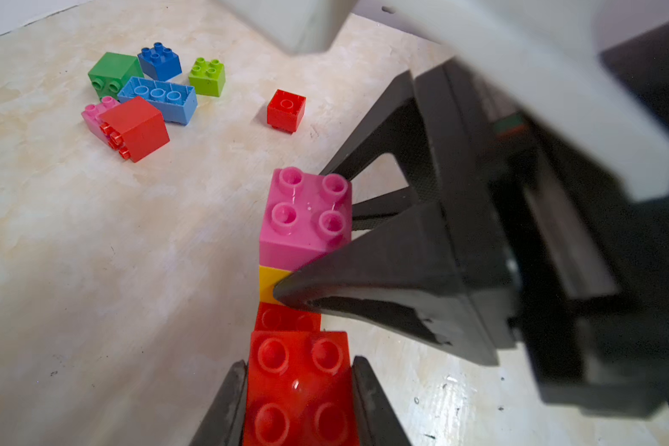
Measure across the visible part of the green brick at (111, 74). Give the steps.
Physical span ≈ 5.0 cm
Edge pixels: (95, 89), (134, 56)
Apparent span = √((134 - 95)² + (89 - 56)²) = 51 px
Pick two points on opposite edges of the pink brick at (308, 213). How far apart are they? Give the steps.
Physical span ≈ 3.4 cm
Edge pixels: (300, 267), (315, 175)
Apparent span = √((315 - 300)² + (267 - 175)²) = 93 px
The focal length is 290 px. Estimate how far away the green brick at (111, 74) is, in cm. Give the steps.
Distance from the camera = focal length · physical span / apparent span = 290 · 5.0 / 51 = 28.4 cm
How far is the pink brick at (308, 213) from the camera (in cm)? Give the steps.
Distance from the camera = focal length · physical span / apparent span = 290 · 3.4 / 93 = 10.6 cm
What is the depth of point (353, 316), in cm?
11.5
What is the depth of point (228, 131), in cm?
29.3
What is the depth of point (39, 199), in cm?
22.6
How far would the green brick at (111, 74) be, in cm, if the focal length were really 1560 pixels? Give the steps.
Distance from the camera = focal length · physical span / apparent span = 1560 · 5.0 / 51 = 152.9 cm
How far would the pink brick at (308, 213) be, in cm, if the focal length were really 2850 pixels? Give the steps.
Distance from the camera = focal length · physical span / apparent span = 2850 · 3.4 / 93 = 104.2 cm
